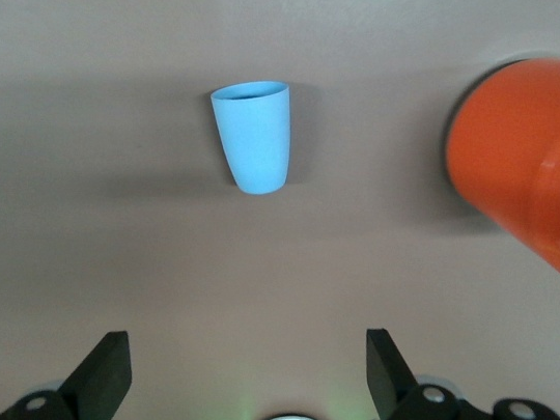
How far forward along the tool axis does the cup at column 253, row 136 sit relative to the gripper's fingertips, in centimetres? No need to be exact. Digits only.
23
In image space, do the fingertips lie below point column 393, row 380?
no
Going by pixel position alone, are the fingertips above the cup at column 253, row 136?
no
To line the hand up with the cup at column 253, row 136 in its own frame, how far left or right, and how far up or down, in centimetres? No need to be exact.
1 left and 9 up
